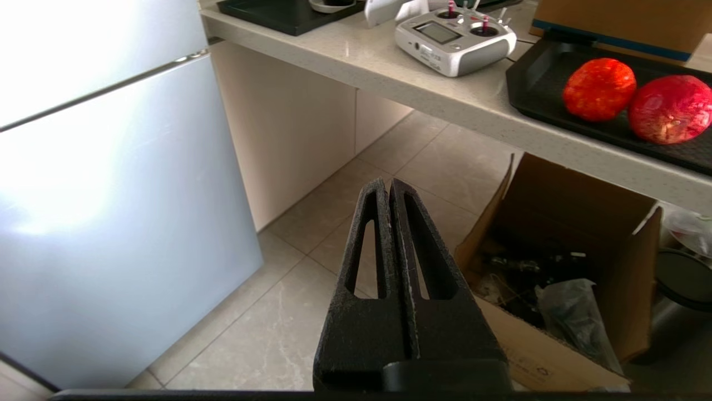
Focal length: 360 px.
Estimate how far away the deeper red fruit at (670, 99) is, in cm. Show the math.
Real size ≈ 8.1 cm
Endpoints: (670, 76), (670, 143)
Size in pixels = 143 − 76 = 67 px
Depth = focal length × real size / size in pixels = 360 × 8.1 / 67 = 43.5 cm
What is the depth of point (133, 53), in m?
0.647
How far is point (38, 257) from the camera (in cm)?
65.4
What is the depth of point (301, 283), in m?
1.270
